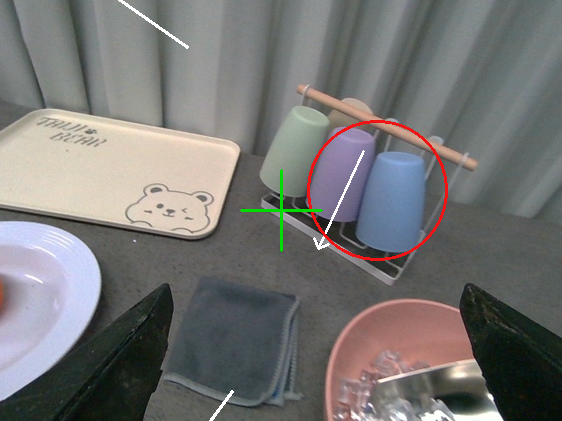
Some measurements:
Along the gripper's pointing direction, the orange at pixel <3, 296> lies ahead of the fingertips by 20 centimeters.
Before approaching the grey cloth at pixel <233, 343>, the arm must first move 6 centimeters to the left and 23 centimeters down.
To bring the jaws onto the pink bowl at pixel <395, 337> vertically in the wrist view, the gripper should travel 20 centimeters down.
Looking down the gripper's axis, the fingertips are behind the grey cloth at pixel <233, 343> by 17 centimeters.
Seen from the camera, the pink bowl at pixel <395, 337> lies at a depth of 34 centimeters.
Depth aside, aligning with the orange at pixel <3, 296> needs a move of 30 centimeters to the left and 19 centimeters down.
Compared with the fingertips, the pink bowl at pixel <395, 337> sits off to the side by 10 centimeters to the right.
